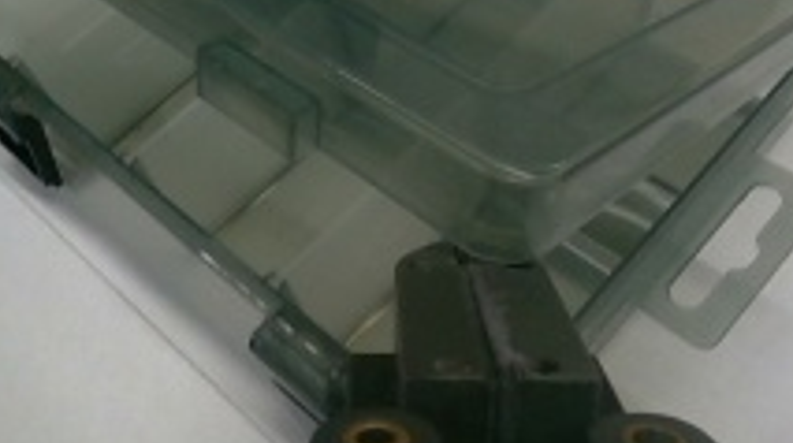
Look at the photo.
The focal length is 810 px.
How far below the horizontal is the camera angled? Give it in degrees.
57°
